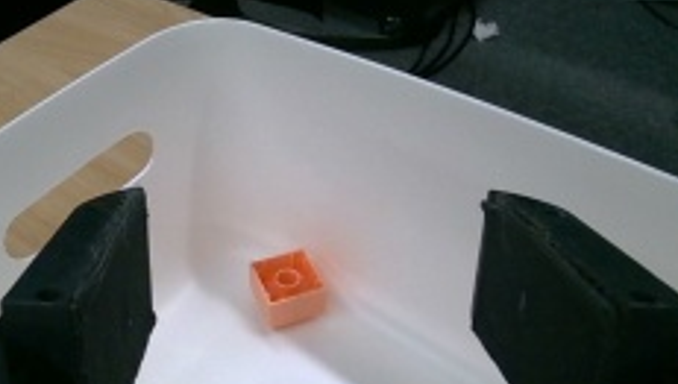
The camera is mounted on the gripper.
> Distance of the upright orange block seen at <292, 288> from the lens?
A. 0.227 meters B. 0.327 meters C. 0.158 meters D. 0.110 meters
B
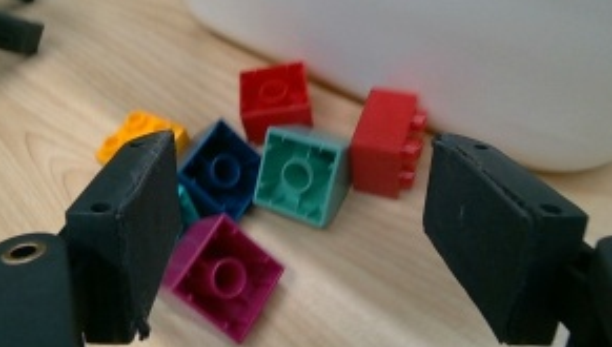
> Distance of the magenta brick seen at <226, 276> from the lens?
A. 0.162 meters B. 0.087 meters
A
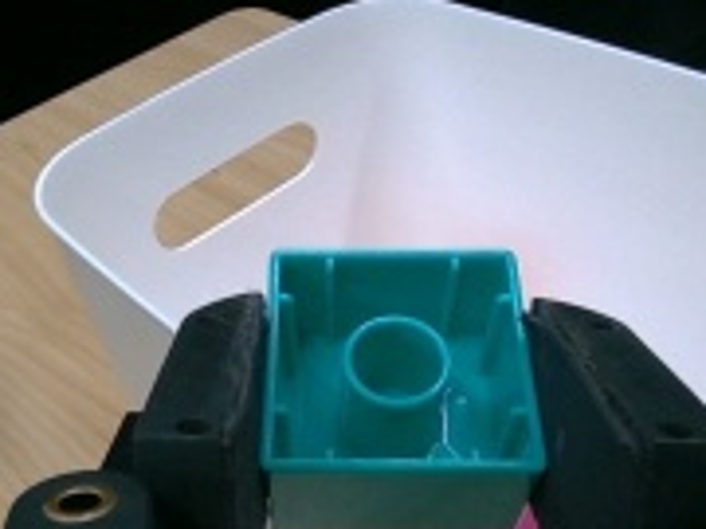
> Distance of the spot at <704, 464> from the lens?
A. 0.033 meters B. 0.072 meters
B
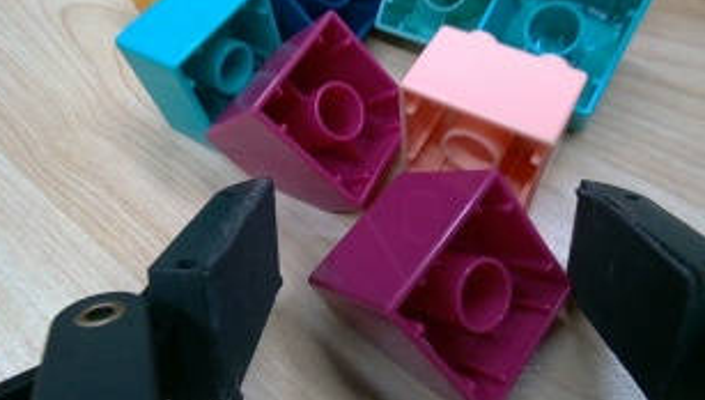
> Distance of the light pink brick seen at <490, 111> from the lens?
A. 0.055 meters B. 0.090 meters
B
